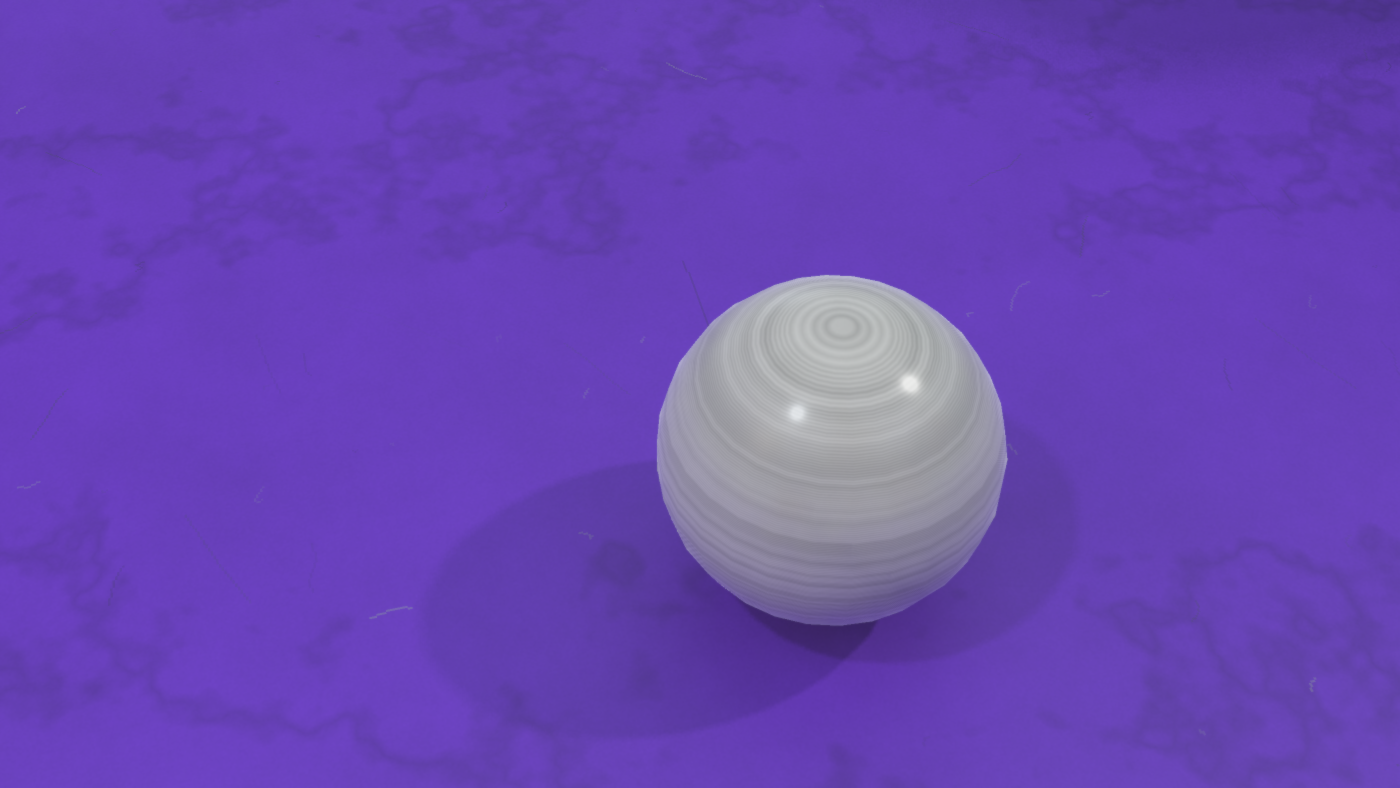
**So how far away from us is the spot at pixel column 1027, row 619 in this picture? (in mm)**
339

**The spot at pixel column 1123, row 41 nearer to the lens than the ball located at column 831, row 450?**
No

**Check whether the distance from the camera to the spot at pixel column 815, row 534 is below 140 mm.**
No

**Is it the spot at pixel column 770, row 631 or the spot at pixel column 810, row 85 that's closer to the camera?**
spot at pixel column 770, row 631

